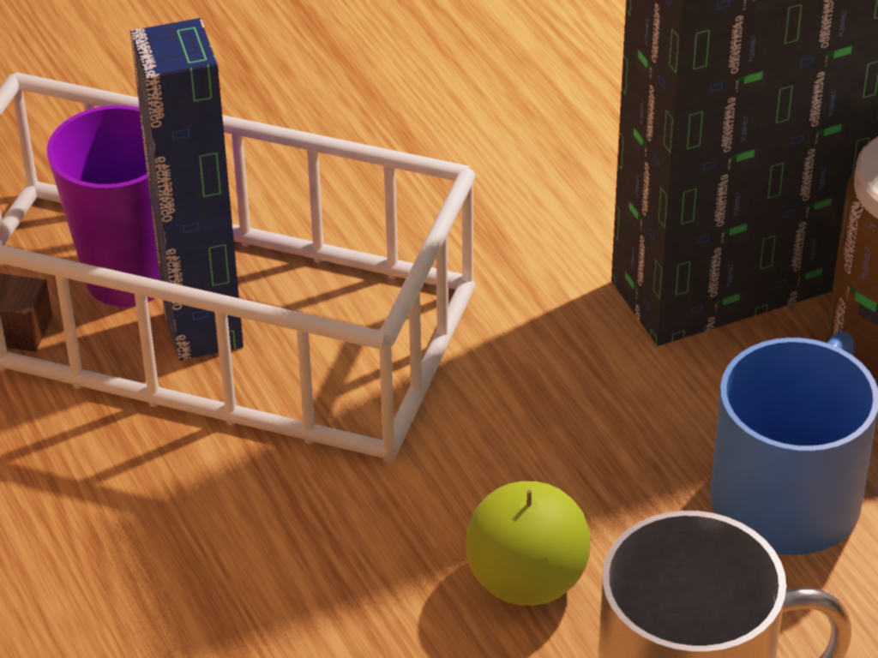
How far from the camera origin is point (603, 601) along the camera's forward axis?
1.17 meters

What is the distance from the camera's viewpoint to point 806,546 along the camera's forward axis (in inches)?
51.56

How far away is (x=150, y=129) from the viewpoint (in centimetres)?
130.8

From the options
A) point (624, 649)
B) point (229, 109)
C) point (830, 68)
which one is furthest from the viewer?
point (229, 109)

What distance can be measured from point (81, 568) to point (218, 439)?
115 mm

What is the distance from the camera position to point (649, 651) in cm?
114.2

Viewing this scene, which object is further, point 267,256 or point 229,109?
point 229,109

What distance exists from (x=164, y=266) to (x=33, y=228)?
0.15m

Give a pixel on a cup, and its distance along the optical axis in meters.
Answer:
[106,210], 1.391 meters

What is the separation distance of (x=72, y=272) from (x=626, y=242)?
12.54 inches

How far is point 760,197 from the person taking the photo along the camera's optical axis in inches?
54.24

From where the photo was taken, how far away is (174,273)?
4.513 feet

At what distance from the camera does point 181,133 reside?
4.296ft

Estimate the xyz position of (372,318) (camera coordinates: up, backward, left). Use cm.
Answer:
(0.6, -144.7, 3.9)

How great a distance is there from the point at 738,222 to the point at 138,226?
33.9cm

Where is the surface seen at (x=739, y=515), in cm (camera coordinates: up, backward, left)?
(-9.9, -131.0, -15.9)

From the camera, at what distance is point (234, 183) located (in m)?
1.53

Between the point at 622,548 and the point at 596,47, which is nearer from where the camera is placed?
the point at 622,548
